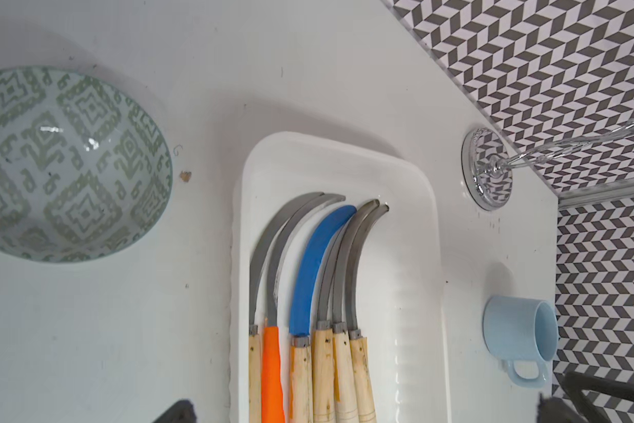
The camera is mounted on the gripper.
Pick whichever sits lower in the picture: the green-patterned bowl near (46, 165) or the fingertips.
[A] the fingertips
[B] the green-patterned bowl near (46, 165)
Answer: [A] the fingertips
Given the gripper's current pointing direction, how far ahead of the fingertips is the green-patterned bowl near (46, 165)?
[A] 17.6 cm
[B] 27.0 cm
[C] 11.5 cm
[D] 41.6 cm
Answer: [A] 17.6 cm
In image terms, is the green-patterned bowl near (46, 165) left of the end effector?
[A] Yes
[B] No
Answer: [A] Yes
